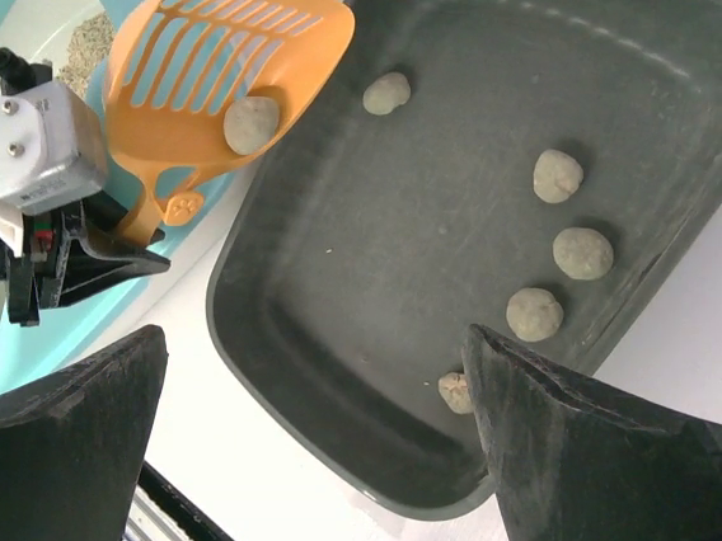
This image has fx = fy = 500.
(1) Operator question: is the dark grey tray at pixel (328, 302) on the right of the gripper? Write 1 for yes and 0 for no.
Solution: 1
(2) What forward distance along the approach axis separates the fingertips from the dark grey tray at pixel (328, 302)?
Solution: About 6.3 in.
